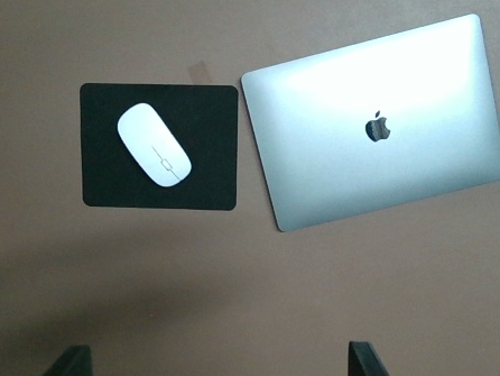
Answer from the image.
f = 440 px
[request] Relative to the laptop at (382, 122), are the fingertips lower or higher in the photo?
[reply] lower
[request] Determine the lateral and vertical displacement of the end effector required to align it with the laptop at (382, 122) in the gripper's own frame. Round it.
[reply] right 18 centimeters, up 11 centimeters
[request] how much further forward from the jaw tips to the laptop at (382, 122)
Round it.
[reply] 40 centimeters
